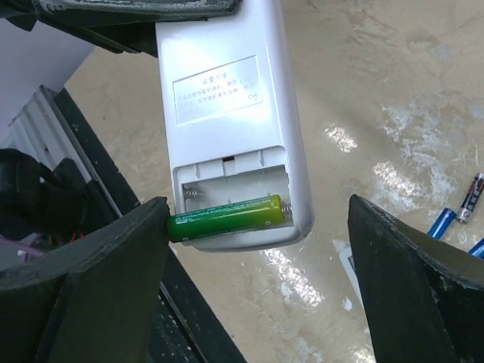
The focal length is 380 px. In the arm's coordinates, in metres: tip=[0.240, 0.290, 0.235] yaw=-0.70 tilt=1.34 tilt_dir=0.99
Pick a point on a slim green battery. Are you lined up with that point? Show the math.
Slim green battery: pixel (226, 216)
Spot straight below the gripper: (258, 204)
Offset right in the picture: about -0.004 m
Offset up in the picture: about -0.009 m
Picture right, in the arm's axes = (cos(yaw), sin(yaw)) = (cos(-0.70), sin(-0.70)) = (0.765, -0.644)
Picture up, in the arm's axes = (-sin(yaw), cos(yaw)) = (0.644, 0.765)
Move = offset right * picture right + offset up * picture up = -0.004 * (0.765, -0.644) + (-0.009) * (0.644, 0.765) = (-0.009, -0.004) m
Target = tip + move = (0.240, 0.290) + (-0.009, -0.004) = (0.231, 0.286) m
Length of the move = sqrt((-0.009)^2 + (-0.004)^2) = 0.010 m
Lined up (within 0.02 m)? 0.010 < 0.02, so yes
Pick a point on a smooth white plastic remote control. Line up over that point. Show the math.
Smooth white plastic remote control: pixel (230, 96)
Spot straight below the gripper: (258, 204)
Offset right in the picture: about 0.003 m
Offset up in the picture: about 0.032 m
Picture right, in the arm's axes = (cos(yaw), sin(yaw)) = (cos(-0.70), sin(-0.70)) = (0.765, -0.644)
Picture up, in the arm's axes = (-sin(yaw), cos(yaw)) = (0.644, 0.765)
Move = offset right * picture right + offset up * picture up = 0.003 * (0.765, -0.644) + 0.032 * (0.644, 0.765) = (0.023, 0.023) m
Target = tip + move = (0.240, 0.290) + (0.023, 0.023) = (0.263, 0.313) m
Length of the move = sqrt(0.023^2 + 0.023^2) = 0.033 m
Lined up already (within 0.02 m)? 0.033 >= 0.02, so no
